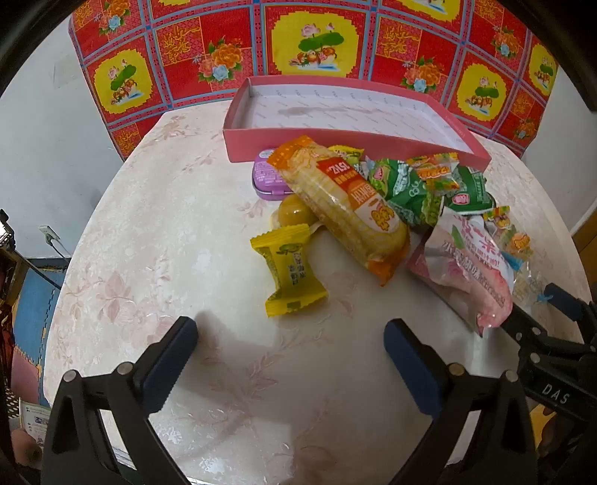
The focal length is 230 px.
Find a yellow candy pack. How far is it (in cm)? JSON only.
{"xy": [283, 246], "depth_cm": 12.0}
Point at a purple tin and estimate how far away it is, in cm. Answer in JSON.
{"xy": [270, 185], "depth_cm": 15.0}
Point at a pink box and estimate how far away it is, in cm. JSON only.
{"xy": [392, 122], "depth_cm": 23.4}
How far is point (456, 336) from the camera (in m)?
0.108
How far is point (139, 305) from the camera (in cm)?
11.8
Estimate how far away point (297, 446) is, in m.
0.082
